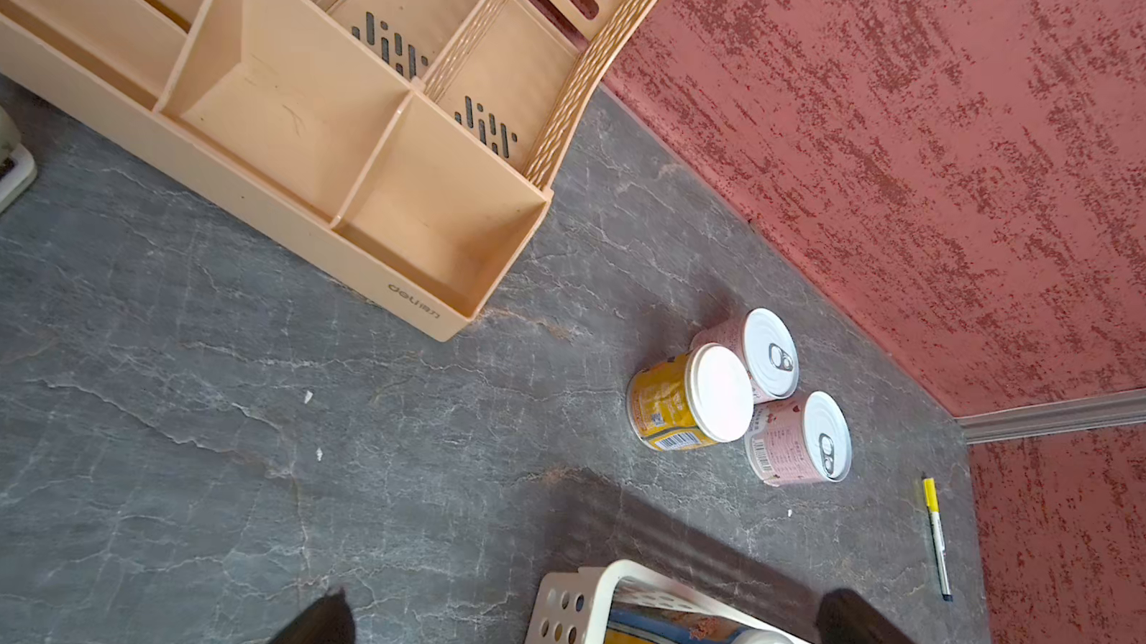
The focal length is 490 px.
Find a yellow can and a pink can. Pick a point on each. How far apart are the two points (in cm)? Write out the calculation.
Yellow can: pixel (688, 397), depth ≈ 33.5 cm
Pink can: pixel (799, 445), depth ≈ 42.0 cm
Difference in the image plane ≈ 12.4 cm
Depth difference = 42.0 - 33.5 = 8.5 cm
Straight-line distance = √(difference in the image plane² + depth difference²) = √(12.4² + 8.5²) = 15.0 cm
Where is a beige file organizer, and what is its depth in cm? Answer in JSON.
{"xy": [357, 91], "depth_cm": 24.1}
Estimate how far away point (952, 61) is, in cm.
41.6
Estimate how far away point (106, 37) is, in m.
0.216
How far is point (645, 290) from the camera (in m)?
0.438
